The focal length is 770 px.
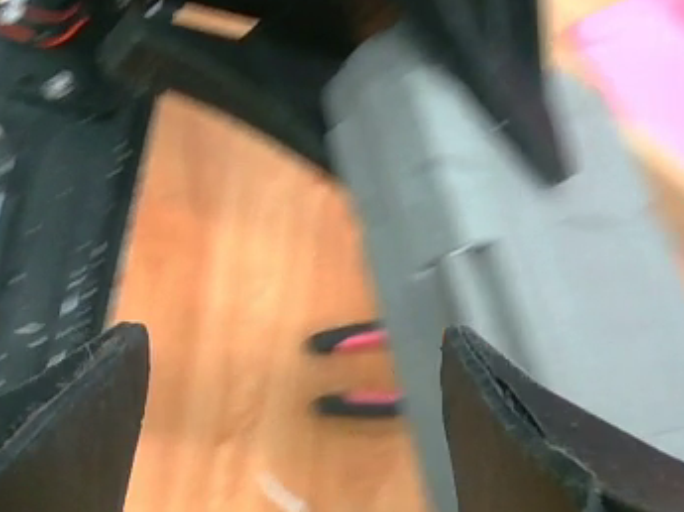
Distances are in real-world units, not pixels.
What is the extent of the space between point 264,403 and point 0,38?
0.275 metres

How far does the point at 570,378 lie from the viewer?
0.197 metres

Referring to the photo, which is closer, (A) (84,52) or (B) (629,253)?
(B) (629,253)

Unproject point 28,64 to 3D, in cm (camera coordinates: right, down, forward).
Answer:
(-19.2, -11.7, 46.4)

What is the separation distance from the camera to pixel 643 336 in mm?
227

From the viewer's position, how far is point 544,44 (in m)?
0.234

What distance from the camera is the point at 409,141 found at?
21.1 centimetres

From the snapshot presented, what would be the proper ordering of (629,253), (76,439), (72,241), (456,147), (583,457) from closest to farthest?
(583,457), (76,439), (456,147), (629,253), (72,241)

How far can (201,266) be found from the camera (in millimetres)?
461

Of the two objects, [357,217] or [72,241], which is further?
[72,241]

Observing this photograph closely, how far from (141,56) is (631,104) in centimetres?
50.6

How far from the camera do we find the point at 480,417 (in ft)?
0.373

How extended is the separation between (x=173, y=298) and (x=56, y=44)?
0.582 ft

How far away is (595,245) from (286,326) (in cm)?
26.2

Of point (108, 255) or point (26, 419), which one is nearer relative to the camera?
point (26, 419)

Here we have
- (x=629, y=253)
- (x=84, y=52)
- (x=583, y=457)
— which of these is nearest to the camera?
(x=583, y=457)

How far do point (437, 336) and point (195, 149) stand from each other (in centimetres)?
32.5

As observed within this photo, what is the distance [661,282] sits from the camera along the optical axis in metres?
0.246

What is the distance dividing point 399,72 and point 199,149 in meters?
0.296

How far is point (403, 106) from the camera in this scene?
0.213m

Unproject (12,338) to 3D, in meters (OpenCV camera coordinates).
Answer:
(-0.176, 0.044, 0.409)

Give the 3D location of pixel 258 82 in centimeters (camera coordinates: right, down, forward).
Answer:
(-2.6, -5.4, 23.7)

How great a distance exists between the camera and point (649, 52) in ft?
2.162
